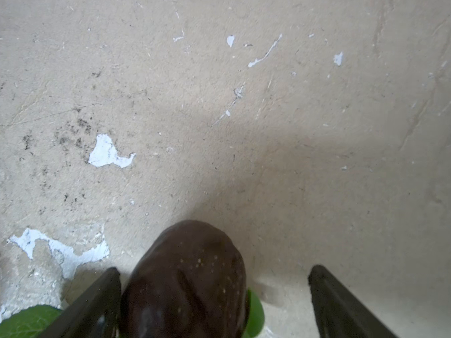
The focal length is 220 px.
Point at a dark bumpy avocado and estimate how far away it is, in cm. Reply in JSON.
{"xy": [184, 305], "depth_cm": 8.3}
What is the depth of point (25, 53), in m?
0.166
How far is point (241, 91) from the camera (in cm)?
14.9
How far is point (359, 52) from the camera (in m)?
0.146
